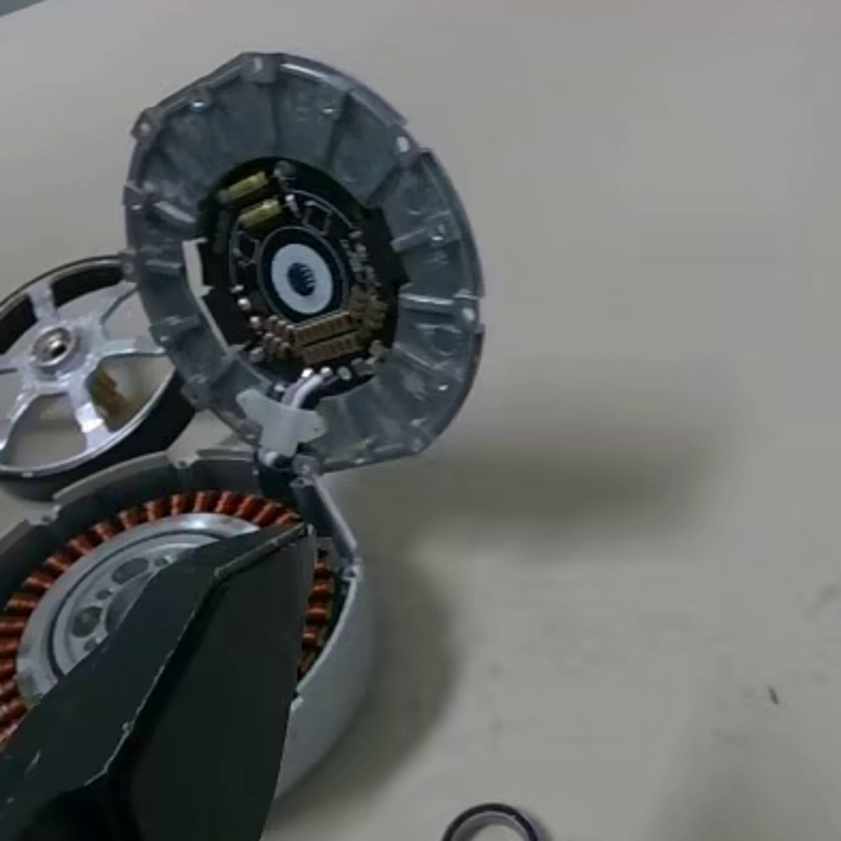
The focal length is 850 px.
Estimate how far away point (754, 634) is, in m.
0.191
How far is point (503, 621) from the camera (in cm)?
20.2
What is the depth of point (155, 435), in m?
0.244
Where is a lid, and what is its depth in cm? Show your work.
Pixel: (300, 260)
Edges: (200, 81), (412, 452)
Span in the image = √((412 − 200)² + (452 − 81)²) = 427 px
Actual span ≈ 8.8 cm
Depth = focal length × actual span / span in the image = 850 × 8.8 / 427 = 17.5 cm
